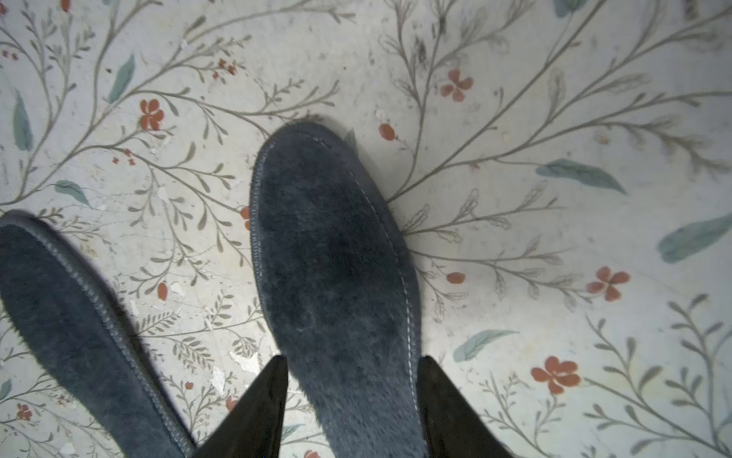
depth from camera for the point at (631, 222)
10.6 cm.
Can you tell me whether the point at (249, 415) or the point at (162, 205) is closer to the camera?
The point at (249, 415).
i need the depth for the point at (446, 74)
10.9 cm.
